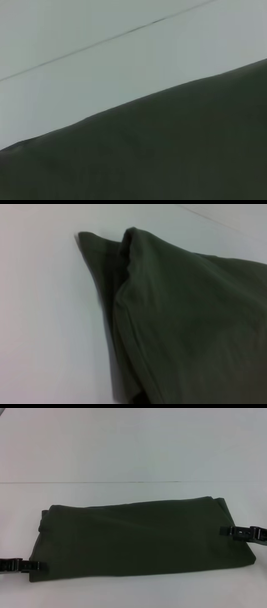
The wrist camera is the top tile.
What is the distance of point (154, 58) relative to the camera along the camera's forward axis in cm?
45.7

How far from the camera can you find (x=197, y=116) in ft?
1.209

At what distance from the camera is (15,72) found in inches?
25.65

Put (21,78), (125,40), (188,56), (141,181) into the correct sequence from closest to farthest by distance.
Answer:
(141,181) < (188,56) < (125,40) < (21,78)

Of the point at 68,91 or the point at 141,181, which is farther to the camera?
the point at 68,91

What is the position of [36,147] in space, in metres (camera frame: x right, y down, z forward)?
(-0.093, 0.046, 0.485)

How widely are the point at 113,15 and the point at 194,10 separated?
0.123 m

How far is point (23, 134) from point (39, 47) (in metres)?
0.138

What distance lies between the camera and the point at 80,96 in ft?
1.677

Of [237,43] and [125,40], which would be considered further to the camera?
[125,40]

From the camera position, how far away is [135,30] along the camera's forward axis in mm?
506

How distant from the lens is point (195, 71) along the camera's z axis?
40.9 centimetres

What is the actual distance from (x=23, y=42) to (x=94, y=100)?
23.8 centimetres

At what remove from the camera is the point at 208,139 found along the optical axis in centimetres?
34.7

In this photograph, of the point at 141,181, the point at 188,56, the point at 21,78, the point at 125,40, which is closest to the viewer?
the point at 141,181

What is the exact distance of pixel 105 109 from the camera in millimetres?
469

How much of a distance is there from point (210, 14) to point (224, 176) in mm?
166

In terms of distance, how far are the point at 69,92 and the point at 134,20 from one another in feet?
0.326

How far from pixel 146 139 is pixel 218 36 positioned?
10.1 centimetres

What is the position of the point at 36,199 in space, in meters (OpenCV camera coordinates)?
(-0.084, 0.086, 0.441)

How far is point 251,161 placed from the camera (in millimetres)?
314

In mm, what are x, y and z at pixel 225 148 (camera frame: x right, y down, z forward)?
(57, 31, 331)

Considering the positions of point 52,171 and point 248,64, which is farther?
point 52,171
